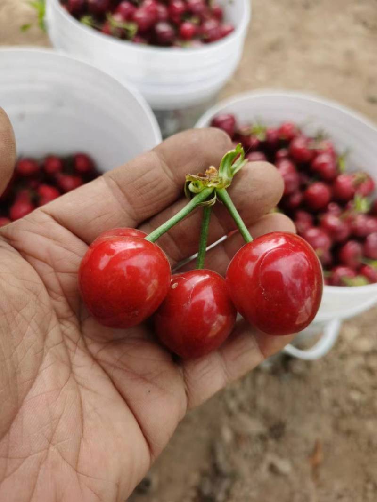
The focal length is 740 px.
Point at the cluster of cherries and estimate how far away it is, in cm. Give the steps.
Position in the image: (201, 291)
Opposite edges: (78, 279), (322, 275)
Size in pixels = √((322 − 78)² + (279 − 275)²) = 244 px
Real size ≈ 6.8 cm
Depth = focal length × real size ÷ size in pixels = 740 × 6.8 ÷ 244 = 20.6 cm
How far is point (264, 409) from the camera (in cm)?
30.9
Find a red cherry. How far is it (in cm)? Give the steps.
Position in the image: (276, 283)
Opposite edges: (264, 235), (288, 332)
Size in pixels = √((288 − 264)² + (332 − 235)²) = 100 px
Real size ≈ 2.8 cm
Depth = focal length × real size ÷ size in pixels = 740 × 2.8 ÷ 100 = 20.7 cm
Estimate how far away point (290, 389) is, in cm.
31.5
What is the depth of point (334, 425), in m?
0.31
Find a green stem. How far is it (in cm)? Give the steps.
Position in the image: (180, 214)
Opposite edges: (147, 240), (212, 187)
Size in pixels = √((212 − 147)² + (240 − 187)²) = 84 px
Real size ≈ 2.4 cm
Depth = focal length × real size ÷ size in pixels = 740 × 2.4 ÷ 84 = 21.1 cm
